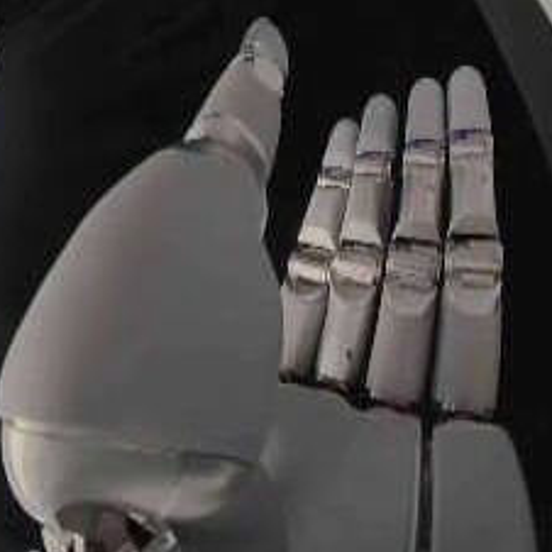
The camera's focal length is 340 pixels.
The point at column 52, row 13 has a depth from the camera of 0.994 meters.
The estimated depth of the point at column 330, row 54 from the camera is 0.684 meters.
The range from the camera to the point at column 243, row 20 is 0.750 meters.
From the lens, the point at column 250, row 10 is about 0.746 meters away.
